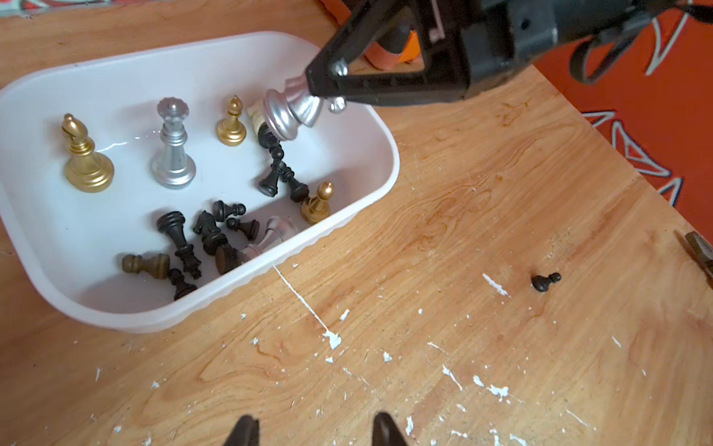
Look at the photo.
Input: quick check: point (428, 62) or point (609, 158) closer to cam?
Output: Point (428, 62)
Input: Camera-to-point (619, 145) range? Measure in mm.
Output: ~648 mm
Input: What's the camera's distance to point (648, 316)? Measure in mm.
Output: ~413 mm
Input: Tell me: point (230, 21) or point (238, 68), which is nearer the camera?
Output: Point (238, 68)
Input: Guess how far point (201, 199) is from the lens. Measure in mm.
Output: ~257 mm
